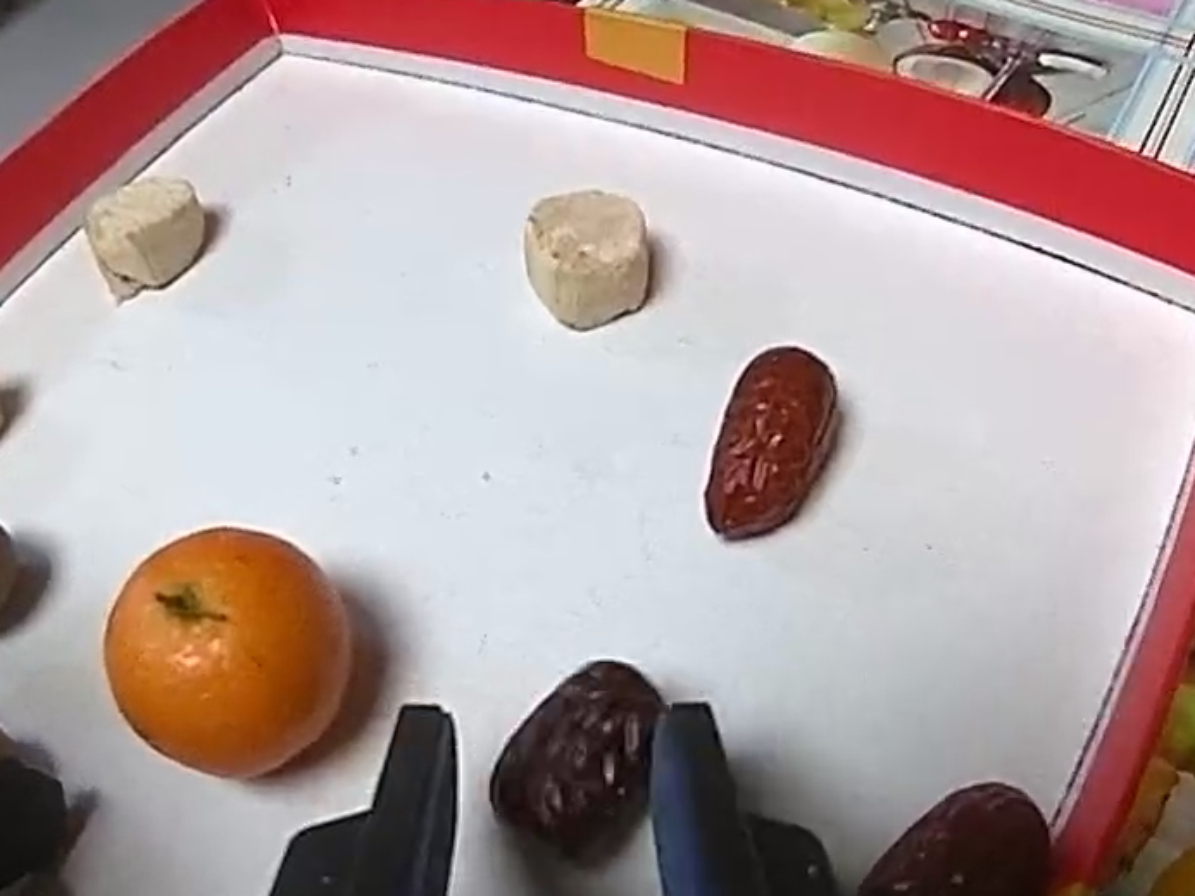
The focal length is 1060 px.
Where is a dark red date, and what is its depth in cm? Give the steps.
Position in the image: (775, 440)
Opposite edges: (741, 537), (803, 351)
Size in the image = sqrt((803 - 741)^2 + (537 - 351)^2) = 196 px
Real size ≈ 3.0 cm
Distance from the camera = focal length * real size / size in the image = 1060 * 3.0 / 196 = 16.2 cm
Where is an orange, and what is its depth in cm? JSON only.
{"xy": [228, 634], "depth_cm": 13.1}
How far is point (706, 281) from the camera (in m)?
0.193
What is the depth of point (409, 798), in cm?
10.0
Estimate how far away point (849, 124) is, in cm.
19.4
